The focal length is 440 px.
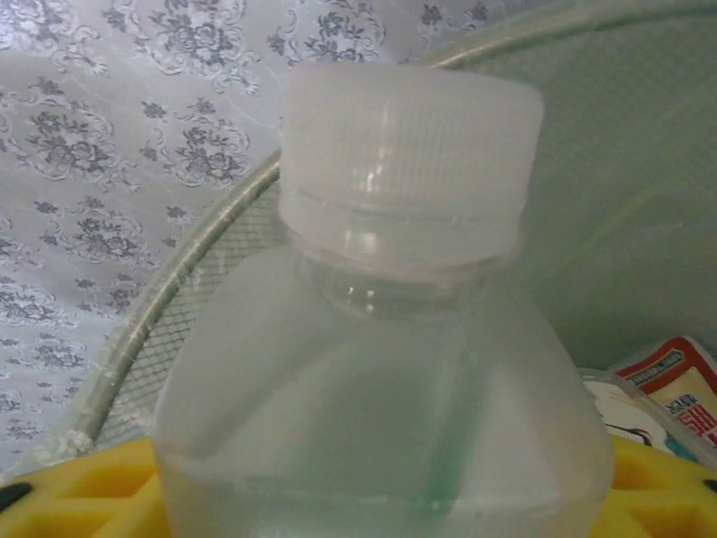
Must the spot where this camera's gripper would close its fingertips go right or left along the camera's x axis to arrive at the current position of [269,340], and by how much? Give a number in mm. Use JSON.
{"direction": "left", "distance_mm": 18}

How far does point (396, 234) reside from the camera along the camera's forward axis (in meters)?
0.092

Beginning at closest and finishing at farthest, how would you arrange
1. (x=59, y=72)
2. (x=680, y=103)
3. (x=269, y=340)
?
(x=269, y=340) → (x=680, y=103) → (x=59, y=72)

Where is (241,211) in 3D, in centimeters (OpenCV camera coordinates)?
(-4.2, -2.1, 15.6)

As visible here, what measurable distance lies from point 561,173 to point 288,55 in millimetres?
198

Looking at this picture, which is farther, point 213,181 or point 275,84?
point 213,181

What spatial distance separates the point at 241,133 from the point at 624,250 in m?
0.246

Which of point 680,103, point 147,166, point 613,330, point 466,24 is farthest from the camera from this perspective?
point 147,166

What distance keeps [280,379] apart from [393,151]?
48 millimetres

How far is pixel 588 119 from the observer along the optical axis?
123mm

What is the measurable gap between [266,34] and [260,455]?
260 mm

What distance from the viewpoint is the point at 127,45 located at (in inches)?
9.70

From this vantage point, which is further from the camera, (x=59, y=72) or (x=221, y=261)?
(x=59, y=72)

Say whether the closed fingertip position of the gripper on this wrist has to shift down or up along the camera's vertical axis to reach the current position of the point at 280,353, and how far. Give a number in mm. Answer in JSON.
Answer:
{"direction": "up", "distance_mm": 20}

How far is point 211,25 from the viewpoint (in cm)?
24.9

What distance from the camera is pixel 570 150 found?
13.4 cm

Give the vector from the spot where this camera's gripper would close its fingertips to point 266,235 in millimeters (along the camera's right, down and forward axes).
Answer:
(-36, -48, 69)

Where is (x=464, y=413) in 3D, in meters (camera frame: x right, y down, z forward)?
(0.017, 0.024, 0.073)

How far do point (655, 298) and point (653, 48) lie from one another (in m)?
0.119

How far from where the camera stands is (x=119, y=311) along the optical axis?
413 mm

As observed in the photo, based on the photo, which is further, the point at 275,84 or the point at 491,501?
the point at 275,84

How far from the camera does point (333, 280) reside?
0.313 ft

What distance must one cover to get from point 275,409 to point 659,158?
12.4 centimetres

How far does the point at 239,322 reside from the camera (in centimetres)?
9.0

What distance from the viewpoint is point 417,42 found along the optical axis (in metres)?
0.282

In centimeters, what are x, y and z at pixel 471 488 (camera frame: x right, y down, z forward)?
(1.6, 3.2, 6.4)

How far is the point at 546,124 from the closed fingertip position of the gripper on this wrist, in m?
0.101
